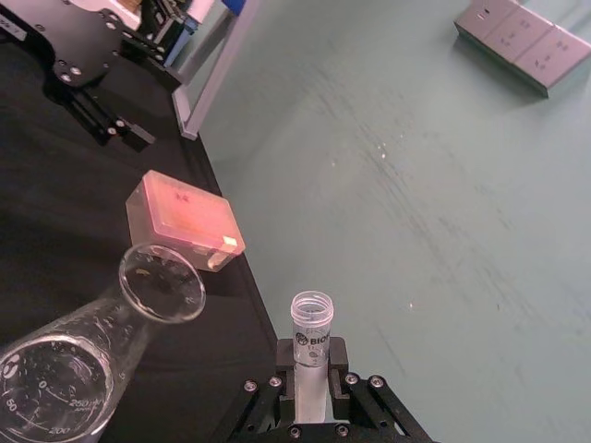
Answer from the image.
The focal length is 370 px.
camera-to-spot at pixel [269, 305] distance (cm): 92.7
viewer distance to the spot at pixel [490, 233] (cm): 64.7
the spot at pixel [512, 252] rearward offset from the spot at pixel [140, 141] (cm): 33.9
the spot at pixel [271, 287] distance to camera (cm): 93.2
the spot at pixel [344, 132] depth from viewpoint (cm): 88.8
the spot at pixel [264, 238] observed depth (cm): 98.0
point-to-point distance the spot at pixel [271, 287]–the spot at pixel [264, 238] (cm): 13.4
